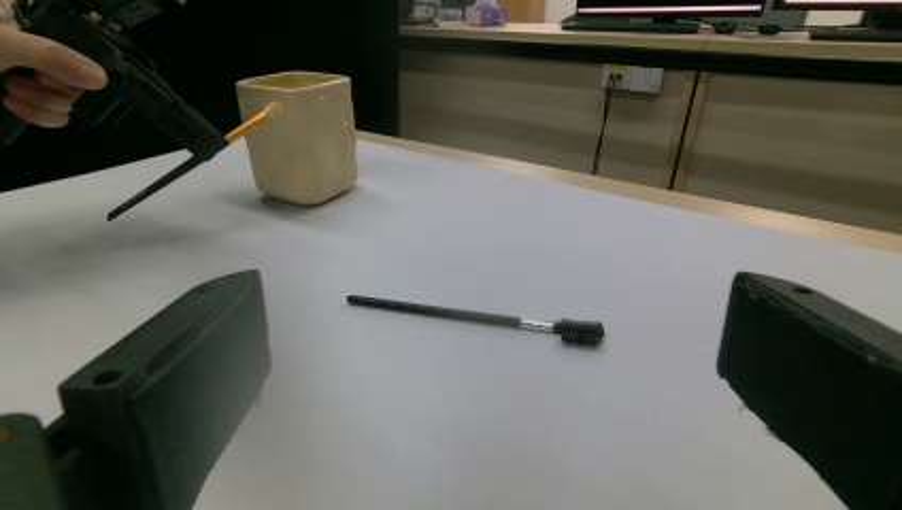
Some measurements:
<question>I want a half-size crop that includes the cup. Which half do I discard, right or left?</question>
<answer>right</answer>
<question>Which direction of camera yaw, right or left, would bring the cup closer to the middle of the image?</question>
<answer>left</answer>
